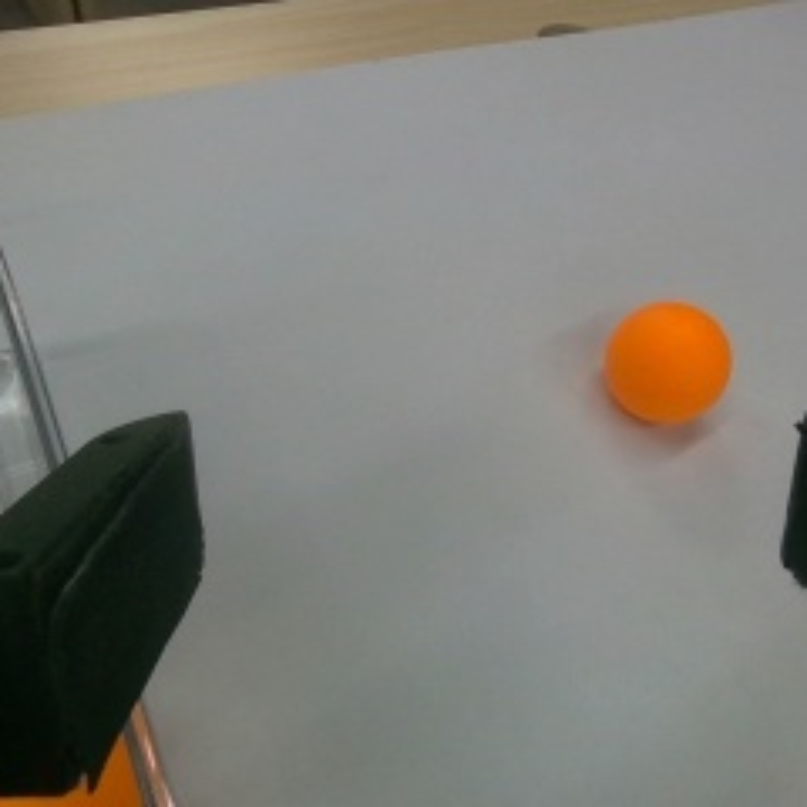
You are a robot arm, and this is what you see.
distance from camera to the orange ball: 22.4 cm.
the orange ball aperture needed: 3.8 cm.
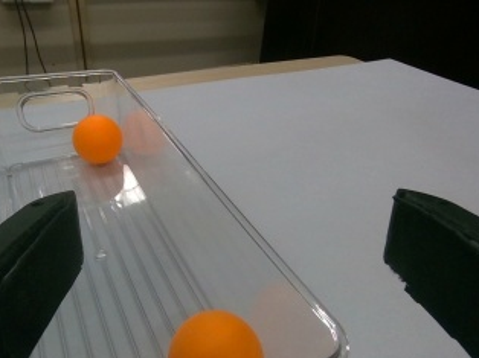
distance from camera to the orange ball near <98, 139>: 26.3 cm.
